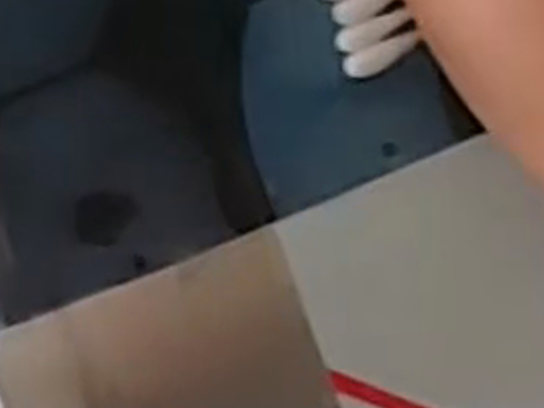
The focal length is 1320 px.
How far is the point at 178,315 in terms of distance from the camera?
24.7 cm

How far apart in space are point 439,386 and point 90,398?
0.068 metres

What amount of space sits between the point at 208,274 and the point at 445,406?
0.054m

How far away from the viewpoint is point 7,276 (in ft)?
0.773

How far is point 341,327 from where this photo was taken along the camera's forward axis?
0.254 metres

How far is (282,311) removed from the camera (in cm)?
25.0

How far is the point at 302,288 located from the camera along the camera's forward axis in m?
0.250

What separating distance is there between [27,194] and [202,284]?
3.7 cm

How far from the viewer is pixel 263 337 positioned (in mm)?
251

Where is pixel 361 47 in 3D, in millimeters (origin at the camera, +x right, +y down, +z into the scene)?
(16, -28, 238)

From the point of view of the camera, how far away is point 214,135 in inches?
9.48

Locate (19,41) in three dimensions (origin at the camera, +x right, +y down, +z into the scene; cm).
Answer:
(-4.5, -2.9, 23.1)

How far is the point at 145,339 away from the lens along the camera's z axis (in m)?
0.246

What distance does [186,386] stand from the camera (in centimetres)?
25.0

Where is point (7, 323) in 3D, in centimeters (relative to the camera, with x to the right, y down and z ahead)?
(-4.8, 2.2, 23.8)

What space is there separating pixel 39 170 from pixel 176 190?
1.00 inches

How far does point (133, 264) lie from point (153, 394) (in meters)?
0.025

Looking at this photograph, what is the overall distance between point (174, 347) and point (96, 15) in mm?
63
